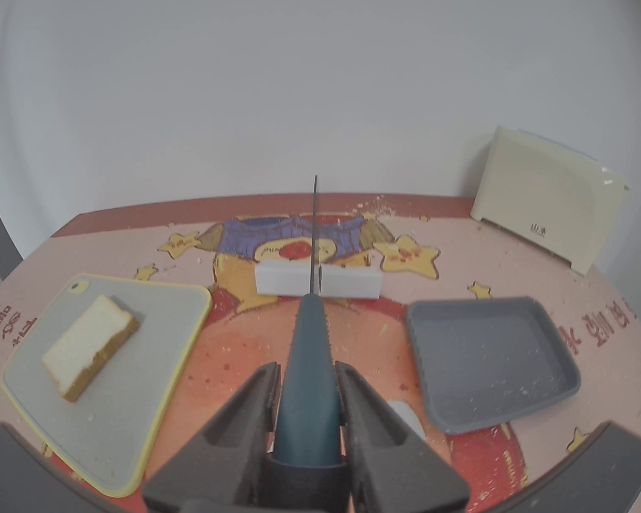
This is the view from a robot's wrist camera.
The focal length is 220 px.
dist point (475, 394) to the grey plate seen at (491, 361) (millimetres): 45
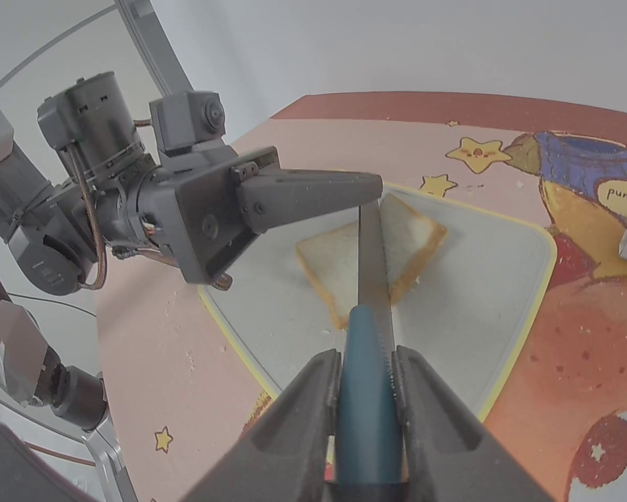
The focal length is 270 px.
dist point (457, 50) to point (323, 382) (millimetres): 430
